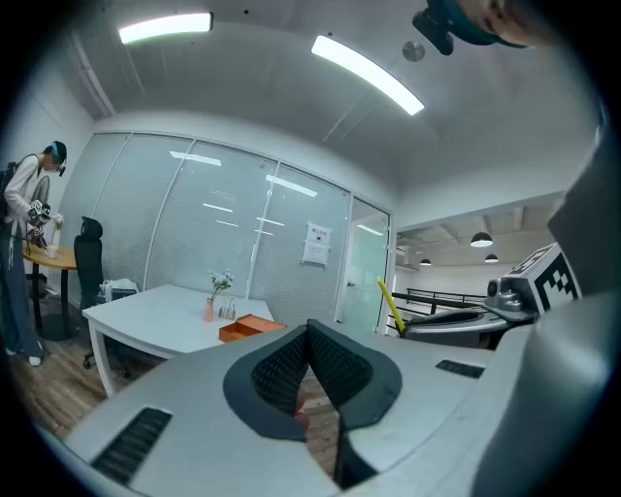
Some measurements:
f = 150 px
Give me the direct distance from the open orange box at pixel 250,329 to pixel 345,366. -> 0.77 m
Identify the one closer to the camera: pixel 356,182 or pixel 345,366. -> pixel 345,366
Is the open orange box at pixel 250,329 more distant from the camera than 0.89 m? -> no
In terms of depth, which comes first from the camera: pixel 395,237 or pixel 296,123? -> pixel 296,123
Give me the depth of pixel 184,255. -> 1.21 m
